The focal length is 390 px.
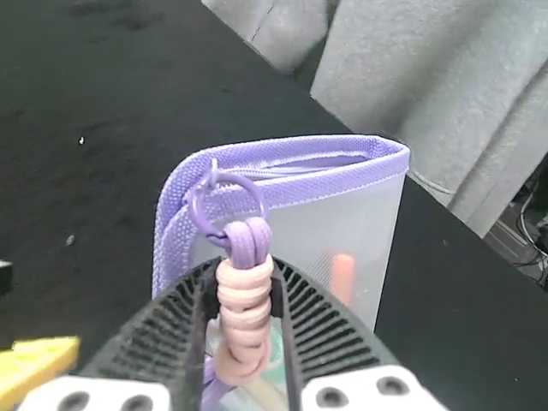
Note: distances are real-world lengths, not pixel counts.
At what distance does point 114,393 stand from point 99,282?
0.825 ft

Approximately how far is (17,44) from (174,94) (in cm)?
17.7

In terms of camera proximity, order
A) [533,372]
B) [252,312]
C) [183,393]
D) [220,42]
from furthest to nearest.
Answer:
[220,42] → [533,372] → [252,312] → [183,393]

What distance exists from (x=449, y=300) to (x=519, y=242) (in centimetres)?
124.1

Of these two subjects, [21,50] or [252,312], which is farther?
[21,50]

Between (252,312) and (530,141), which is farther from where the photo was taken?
(530,141)

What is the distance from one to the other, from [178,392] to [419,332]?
29.8cm

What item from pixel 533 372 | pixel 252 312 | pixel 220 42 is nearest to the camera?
pixel 252 312

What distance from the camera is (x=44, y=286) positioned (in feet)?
0.95

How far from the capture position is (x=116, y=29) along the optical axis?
1.535 feet

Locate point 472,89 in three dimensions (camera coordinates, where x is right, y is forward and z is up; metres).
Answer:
(0.262, 0.505, 0.146)

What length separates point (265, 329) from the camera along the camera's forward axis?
122 mm

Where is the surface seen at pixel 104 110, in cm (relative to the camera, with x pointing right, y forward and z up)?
(-16.8, 39.5, 9.3)

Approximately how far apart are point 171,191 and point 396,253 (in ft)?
0.92

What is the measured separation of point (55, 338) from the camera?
0.27 metres

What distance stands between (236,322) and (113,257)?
22.7 centimetres

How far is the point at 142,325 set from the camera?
94 millimetres

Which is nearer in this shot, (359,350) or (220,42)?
(359,350)

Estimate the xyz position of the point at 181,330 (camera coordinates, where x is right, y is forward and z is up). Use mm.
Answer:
(-22, 95, -31)

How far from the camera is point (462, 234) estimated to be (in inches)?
15.48

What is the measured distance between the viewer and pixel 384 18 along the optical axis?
514mm

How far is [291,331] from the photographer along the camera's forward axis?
9.6 centimetres

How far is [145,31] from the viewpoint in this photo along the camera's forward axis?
0.48 meters
